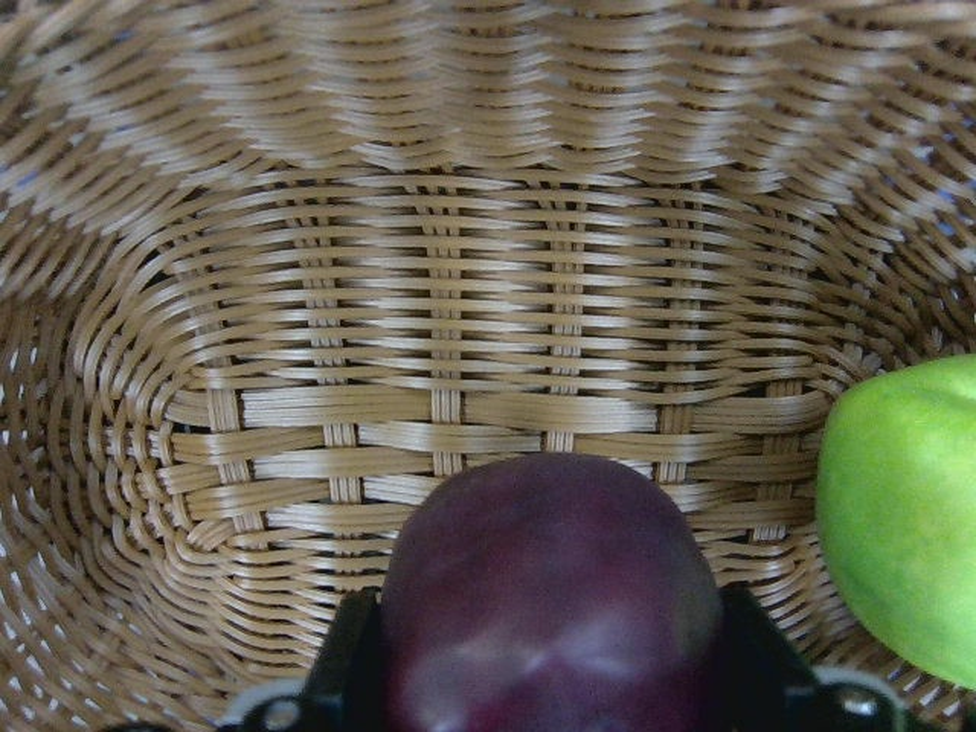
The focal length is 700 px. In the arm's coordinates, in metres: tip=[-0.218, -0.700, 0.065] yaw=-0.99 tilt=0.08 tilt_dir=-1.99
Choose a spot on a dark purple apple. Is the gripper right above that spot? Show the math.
Dark purple apple: pixel (554, 603)
Spot straight below the gripper: (524, 532)
Error right in the image ≈ -0.002 m
Error up in the image ≈ 0.023 m, ignoring height (the point only appears below the landing spot because of the viewpoint)
Image right, in the arm's axes = (cos(yaw), sin(yaw)) = (cos(-0.99), sin(-0.99)) = (0.549, -0.836)
Image up, in the arm's axes = (-sin(yaw), cos(yaw)) = (0.836, 0.549)
Move = error right × image right + error up × image up = -0.002 × (0.549, -0.836) + 0.023 × (0.836, 0.549) = (0.018, 0.014) m
Target = tip + move = (-0.218, -0.700) + (0.018, 0.014) = (-0.200, -0.686) m
Distance to move = √(0.018² + 0.014²) = 0.023 m
Lined up (within 0.02 m)? 0.023 ≥ 0.02, so no
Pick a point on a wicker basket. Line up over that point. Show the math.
Wicker basket: pixel (337, 255)
Spot straight below the gripper: (524, 532)
Error right in the image ≈ -0.051 m
Error up in the image ≈ 0.083 m
Image right, in the arm's axes = (cos(yaw), sin(yaw)) = (cos(-0.99), sin(-0.99)) = (0.549, -0.836)
Image up, in the arm's axes = (-sin(yaw), cos(yaw)) = (0.836, 0.549)
Move = error right × image right + error up × image up = -0.051 × (0.549, -0.836) + 0.083 × (0.836, 0.549) = (0.041, 0.088) m
Target = tip + move = (-0.218, -0.700) + (0.041, 0.088) = (-0.177, -0.612) m
Distance to move = √(0.041² + 0.088²) = 0.097 m
Lined up already (within 0.02 m)? 0.097 ≥ 0.02, so no
